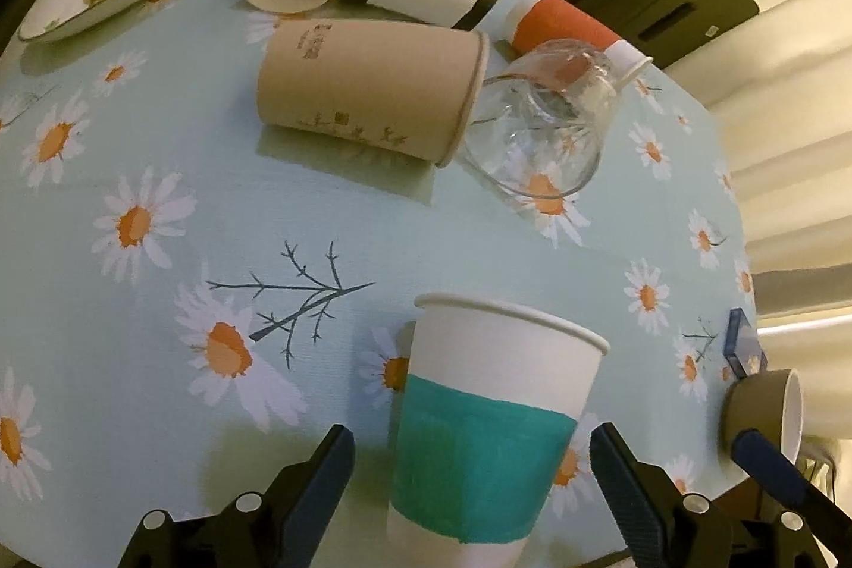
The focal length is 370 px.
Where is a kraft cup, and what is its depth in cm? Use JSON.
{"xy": [501, 377], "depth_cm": 10.2}
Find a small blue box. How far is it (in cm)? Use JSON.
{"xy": [745, 356], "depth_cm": 29.7}
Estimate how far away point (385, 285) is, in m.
0.16
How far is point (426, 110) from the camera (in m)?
0.12
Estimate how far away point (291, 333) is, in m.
0.14
